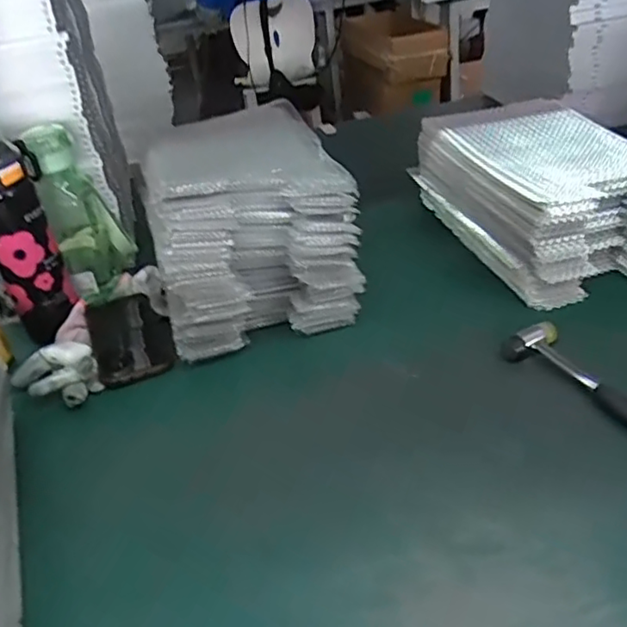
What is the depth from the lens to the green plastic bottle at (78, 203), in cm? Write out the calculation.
Edges: (42, 124), (119, 298)
Physical size across the line of sight ≈ 24.2 cm
Size in the image = sqrt((119 - 42)^2 + (298 - 124)^2) = 190 px
Focal length ≈ 620 px
Depth = focal length * physical size / size in the image = 620 * 24.2 / 190 = 79.0 cm
